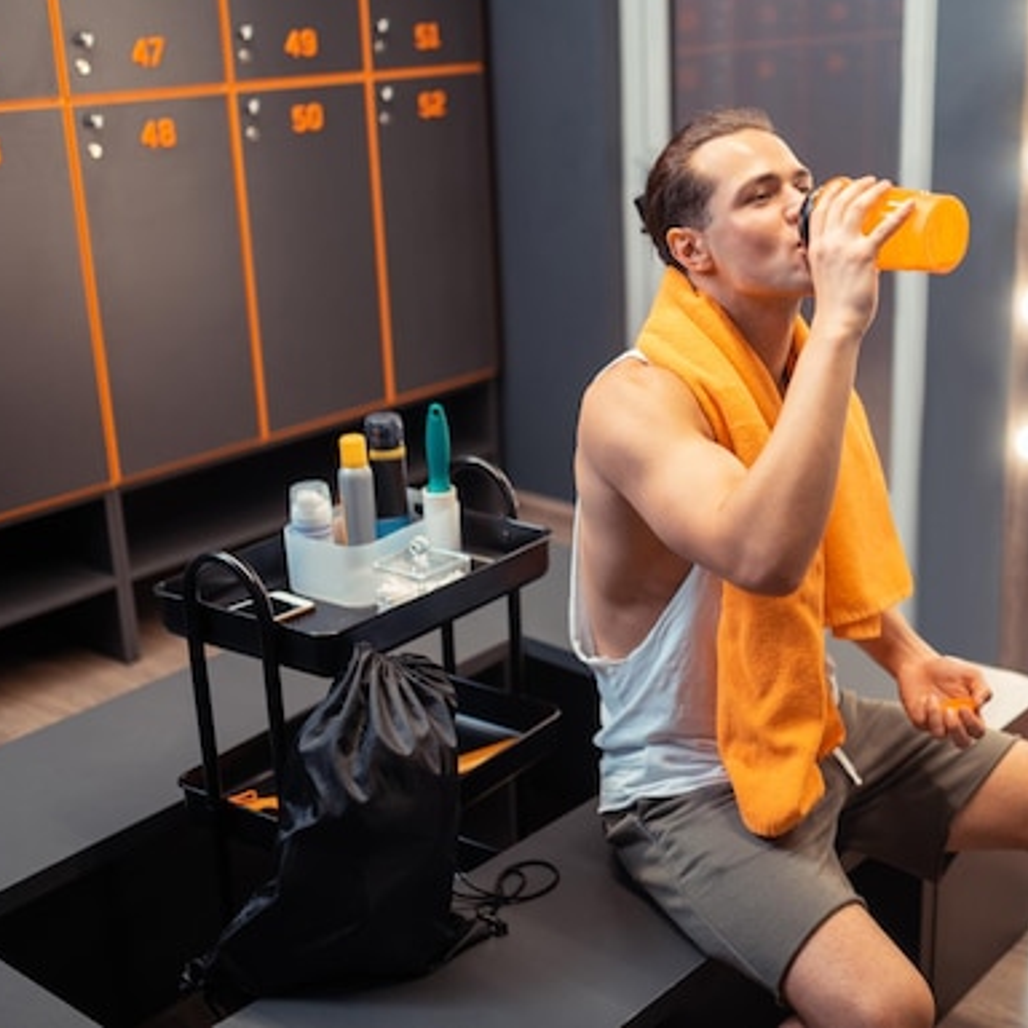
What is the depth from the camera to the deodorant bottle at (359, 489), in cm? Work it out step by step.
Opposite edges: (353, 432), (358, 546)
Actual size parallel to the image plane ≈ 13.2 cm
Size in the image = √((358 - 353)² + (546 - 432)²) = 114 px
Focal length ≈ 1640 px
Distance = focal length × actual size / size in the image = 1640 × 13.2 / 114 = 189.9 cm
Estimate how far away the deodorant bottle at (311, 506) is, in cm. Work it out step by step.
Opposite edges: (311, 479), (311, 538)
Actual size parallel to the image plane ≈ 6.8 cm
Size in the image = 538 - 479 = 59 px
Distance = focal length × actual size / size in the image = 1640 × 6.8 / 59 = 189.0 cm
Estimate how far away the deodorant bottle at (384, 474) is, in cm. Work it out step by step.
Opposite edges: (380, 411), (397, 529)
Actual size parallel to the image plane ≈ 14.2 cm
Size in the image = √((397 - 380)² + (529 - 411)²) = 119 px
Distance = focal length × actual size / size in the image = 1640 × 14.2 / 119 = 195.7 cm
